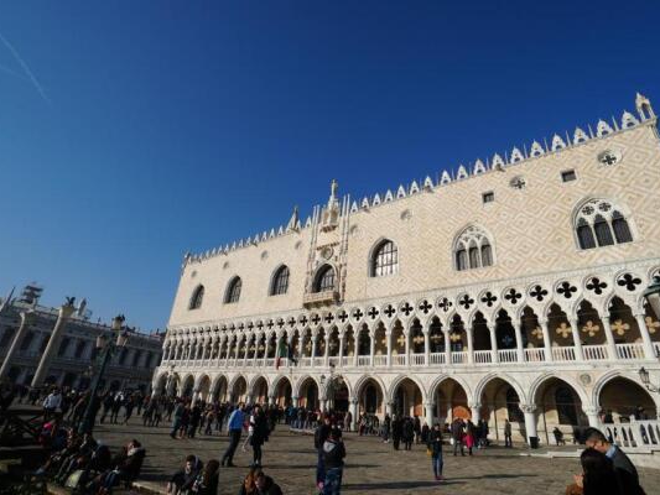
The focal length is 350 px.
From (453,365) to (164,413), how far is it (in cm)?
1902

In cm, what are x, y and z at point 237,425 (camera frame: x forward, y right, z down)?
(814, -210, 406)

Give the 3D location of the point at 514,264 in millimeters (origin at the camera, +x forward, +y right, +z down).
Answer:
(16425, 8895, 815)

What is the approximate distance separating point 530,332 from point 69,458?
16.8 metres

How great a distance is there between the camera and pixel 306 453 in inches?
418

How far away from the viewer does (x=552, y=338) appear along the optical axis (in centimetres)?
1513

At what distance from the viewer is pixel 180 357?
32.4 meters

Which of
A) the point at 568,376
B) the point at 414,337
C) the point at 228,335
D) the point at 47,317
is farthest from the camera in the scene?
the point at 47,317

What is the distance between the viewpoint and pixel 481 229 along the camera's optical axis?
60.3 feet

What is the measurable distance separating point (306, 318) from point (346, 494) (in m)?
17.8

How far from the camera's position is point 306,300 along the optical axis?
23549 mm

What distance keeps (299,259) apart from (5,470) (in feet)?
66.1

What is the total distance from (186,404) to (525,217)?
17382mm

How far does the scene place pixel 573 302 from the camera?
46.6 ft

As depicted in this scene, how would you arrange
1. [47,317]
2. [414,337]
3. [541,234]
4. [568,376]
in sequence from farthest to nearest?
1. [47,317]
2. [414,337]
3. [541,234]
4. [568,376]

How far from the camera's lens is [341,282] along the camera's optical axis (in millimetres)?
22896

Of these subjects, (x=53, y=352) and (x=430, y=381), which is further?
(x=53, y=352)

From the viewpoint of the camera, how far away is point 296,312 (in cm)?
2440

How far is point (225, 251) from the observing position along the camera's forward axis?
110 ft

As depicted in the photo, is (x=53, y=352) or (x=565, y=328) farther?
(x=53, y=352)

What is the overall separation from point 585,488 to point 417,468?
24.3ft

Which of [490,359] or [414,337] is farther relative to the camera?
[414,337]

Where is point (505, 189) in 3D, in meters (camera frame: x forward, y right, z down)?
(18.41, 9.49, -3.09)
